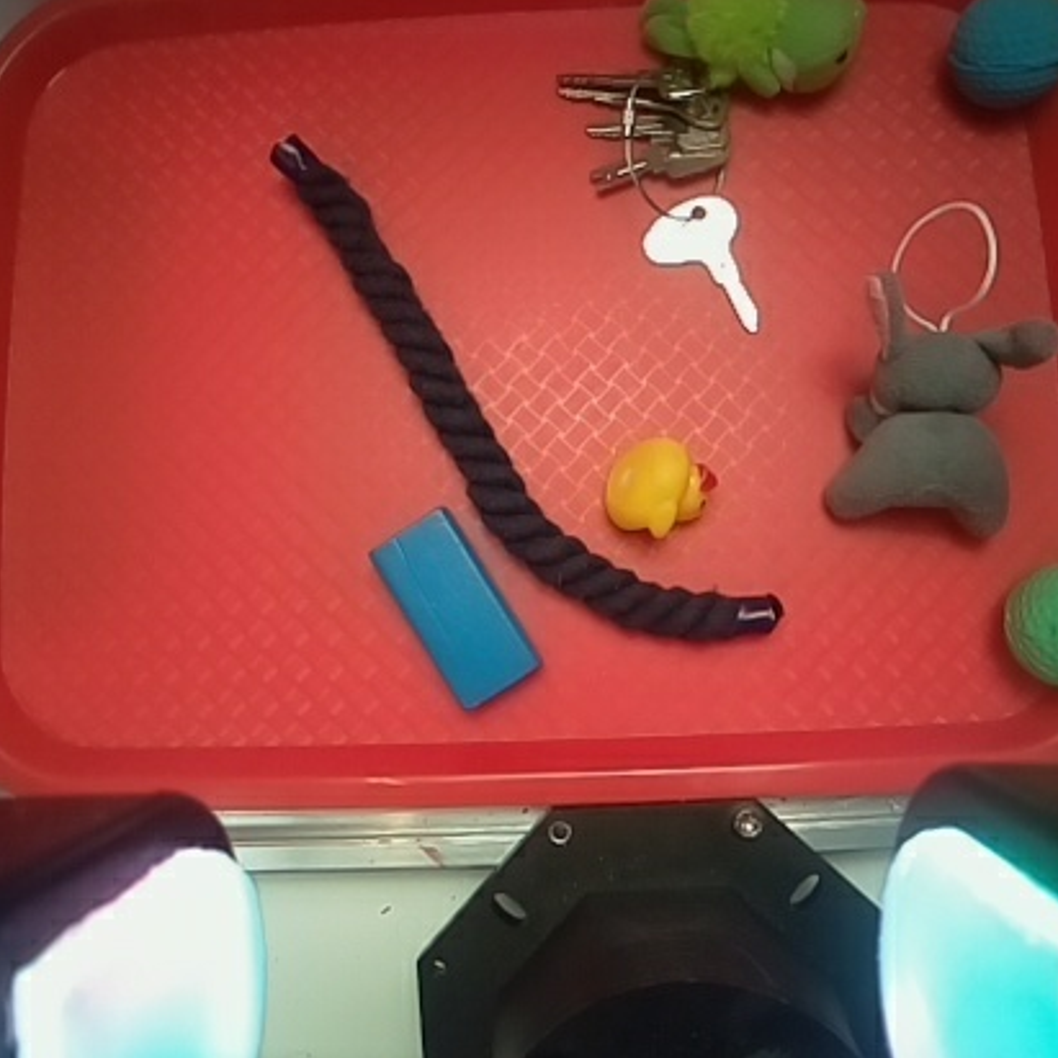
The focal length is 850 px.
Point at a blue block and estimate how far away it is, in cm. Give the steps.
Pixel: (454, 608)
Edge pixels: (407, 531), (506, 691)
Apparent size = sqrt((506 - 407)^2 + (691 - 531)^2) = 188 px
Real size: about 6.5 cm
Distance from the camera = focal length * real size / apparent size = 850 * 6.5 / 188 = 29.4 cm
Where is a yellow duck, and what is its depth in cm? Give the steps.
Pixel: (657, 490)
Edge pixels: (655, 438), (655, 539)
Apparent size = 539 - 438 = 101 px
Real size: about 3.3 cm
Distance from the camera = focal length * real size / apparent size = 850 * 3.3 / 101 = 27.8 cm
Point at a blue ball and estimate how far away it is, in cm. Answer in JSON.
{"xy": [1012, 45], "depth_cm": 27.6}
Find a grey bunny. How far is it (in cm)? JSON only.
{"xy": [935, 413], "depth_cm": 26.7}
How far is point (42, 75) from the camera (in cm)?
33.1
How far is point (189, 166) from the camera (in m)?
0.327
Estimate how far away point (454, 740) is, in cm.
30.0
